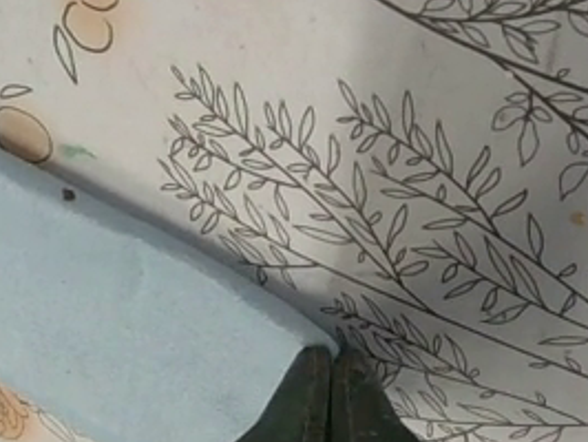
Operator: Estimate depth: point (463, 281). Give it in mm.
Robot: about 131 mm
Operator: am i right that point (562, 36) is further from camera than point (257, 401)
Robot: no
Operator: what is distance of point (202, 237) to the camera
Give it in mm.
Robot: about 150 mm
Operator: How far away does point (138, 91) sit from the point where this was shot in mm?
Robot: about 140 mm
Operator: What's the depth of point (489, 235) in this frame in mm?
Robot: about 125 mm
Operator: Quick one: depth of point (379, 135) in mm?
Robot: about 125 mm
